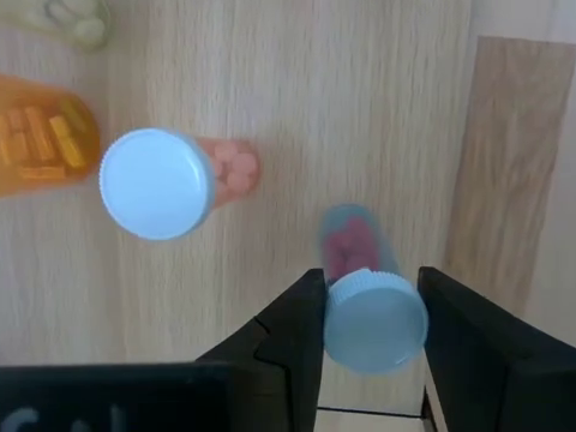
Sliding the small yellow bottle at pixel <22, 127> straight sideways in the image until it meets the white cap at pixel <157, 174>, which direction would it travel: right or left?
Right.

Would a rightward swipe starting at the small yellow bottle at pixel <22, 127>, as seen by the camera, head toward the white cap at pixel <157, 174>?
Yes.

Which of the small yellow bottle at pixel <22, 127> or the white cap at pixel <157, 174> could a straight wire from the camera reach using the shorter length?
The white cap.

